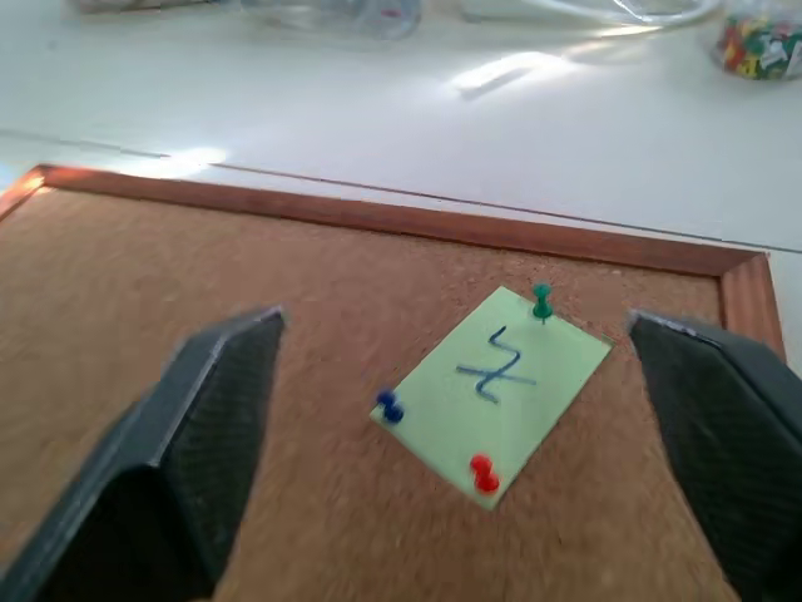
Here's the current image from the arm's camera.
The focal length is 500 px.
In this photo, the way the blue pushpin at [394, 413] must go, left or right, to reach the green pushpin at [541, 312] is right.
Along the image's vertical axis, the green pushpin at [541, 312] is displaced from the green note in this direction: up.
The way the blue pushpin at [394, 413] must go, vertically in the frame, to land at the green pushpin at [541, 312] is up.
